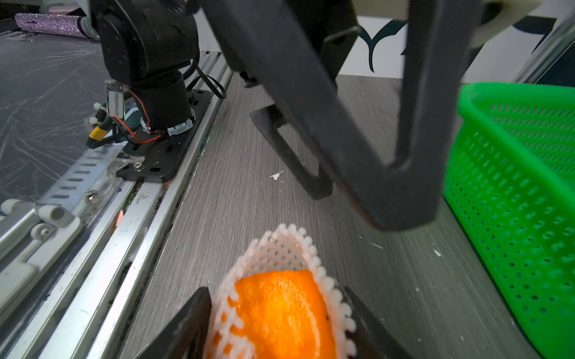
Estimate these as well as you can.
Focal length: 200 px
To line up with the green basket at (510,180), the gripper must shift right.
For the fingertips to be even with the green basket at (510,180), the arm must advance 7.7 cm.
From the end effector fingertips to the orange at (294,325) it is 1.8 cm.
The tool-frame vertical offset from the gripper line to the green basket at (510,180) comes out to 2.0 cm up.
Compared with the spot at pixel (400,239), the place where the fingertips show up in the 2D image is lower.
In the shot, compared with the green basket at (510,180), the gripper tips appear lower.
